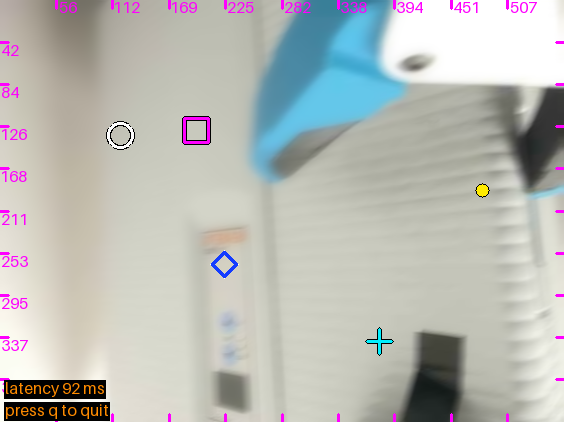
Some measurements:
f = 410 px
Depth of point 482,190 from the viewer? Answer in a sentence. The depth of point 482,190 is 0.136 m.
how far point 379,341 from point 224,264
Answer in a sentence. The straight-line distance between point 379,341 and point 224,264 is 0.082 m.
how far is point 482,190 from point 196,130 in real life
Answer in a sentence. Measured point to point, point 196,130 and point 482,190 are 0.141 m apart.
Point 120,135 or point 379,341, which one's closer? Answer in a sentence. Weighing point 379,341 against point 120,135 for camera distance, the nearer is point 379,341.
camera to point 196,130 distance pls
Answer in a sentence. From the lens, point 196,130 is about 0.218 m away.
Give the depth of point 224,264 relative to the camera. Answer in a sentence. The distance from the camera to point 224,264 is 0.202 m.
